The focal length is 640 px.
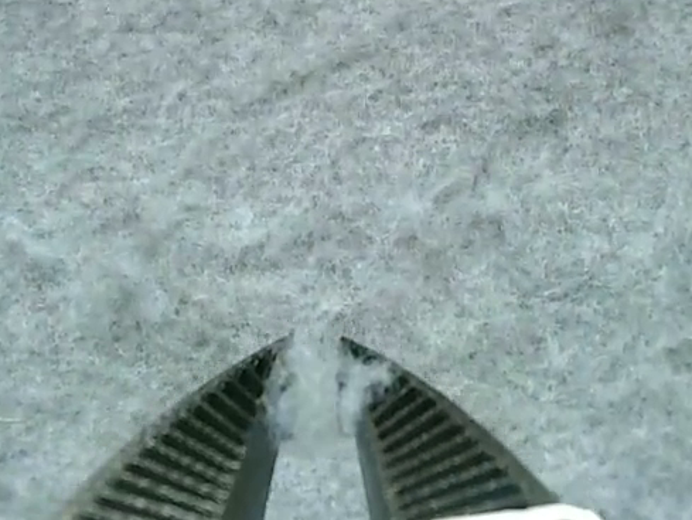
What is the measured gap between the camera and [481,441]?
0.328 ft

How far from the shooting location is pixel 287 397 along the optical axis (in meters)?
0.119

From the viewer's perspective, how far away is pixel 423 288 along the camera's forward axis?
7.05 inches

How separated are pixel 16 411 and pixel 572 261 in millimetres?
157

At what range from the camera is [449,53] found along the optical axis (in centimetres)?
21.1

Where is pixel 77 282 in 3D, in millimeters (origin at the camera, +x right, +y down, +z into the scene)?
(-78, 7, 183)

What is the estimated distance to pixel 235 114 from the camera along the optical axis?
0.670 ft

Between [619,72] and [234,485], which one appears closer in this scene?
[234,485]

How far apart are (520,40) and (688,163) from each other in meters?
0.065

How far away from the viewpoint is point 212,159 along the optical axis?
7.78 inches

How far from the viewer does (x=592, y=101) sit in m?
0.202

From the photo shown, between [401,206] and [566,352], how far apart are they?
61 mm

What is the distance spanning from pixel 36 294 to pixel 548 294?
0.145m

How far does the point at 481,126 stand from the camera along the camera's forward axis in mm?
199

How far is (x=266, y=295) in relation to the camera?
180 millimetres

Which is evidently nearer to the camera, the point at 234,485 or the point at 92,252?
the point at 234,485

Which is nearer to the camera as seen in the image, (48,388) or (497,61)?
(48,388)

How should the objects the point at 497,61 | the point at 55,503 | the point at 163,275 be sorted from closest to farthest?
1. the point at 55,503
2. the point at 163,275
3. the point at 497,61

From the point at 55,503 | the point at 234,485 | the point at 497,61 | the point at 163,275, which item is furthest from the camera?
the point at 497,61

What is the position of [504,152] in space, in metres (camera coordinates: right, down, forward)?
(0.048, -0.033, 0.195)

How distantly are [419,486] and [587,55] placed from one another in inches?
6.55

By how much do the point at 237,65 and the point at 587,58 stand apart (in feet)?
0.376

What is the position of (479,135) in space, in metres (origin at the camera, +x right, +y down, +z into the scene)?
(0.041, -0.039, 0.198)
